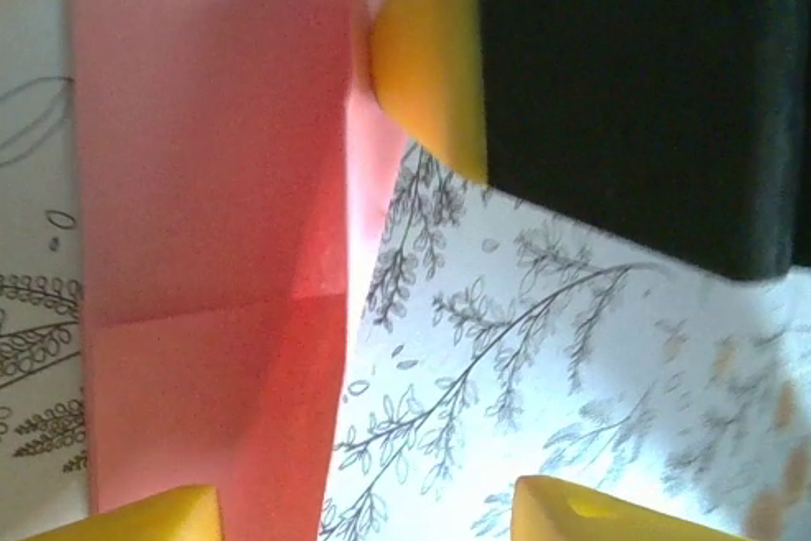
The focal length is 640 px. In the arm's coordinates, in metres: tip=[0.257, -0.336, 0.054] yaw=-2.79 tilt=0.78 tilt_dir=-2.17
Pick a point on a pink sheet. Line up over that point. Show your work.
Pink sheet: pixel (239, 148)
Spot straight below the gripper: (249, 455)
Error right in the image ~ -0.001 m
Error up in the image ~ 0.058 m
Image right, in the arm's axes = (cos(yaw), sin(yaw)) = (cos(-2.79), sin(-2.79)) = (-0.939, -0.344)
Image up, in the arm's axes = (-sin(yaw), cos(yaw)) = (0.344, -0.939)
Move = error right * image right + error up * image up = -0.001 * (-0.939, -0.344) + 0.058 * (0.344, -0.939) = (0.021, -0.054) m
Goal = tip + move = (0.257, -0.336) + (0.021, -0.054) = (0.278, -0.390) m
Length of the move = sqrt(0.021**2 + (-0.054)**2) = 0.058 m
Lined up before the move (within 0.02 m)? 0.058 >= 0.02, so no
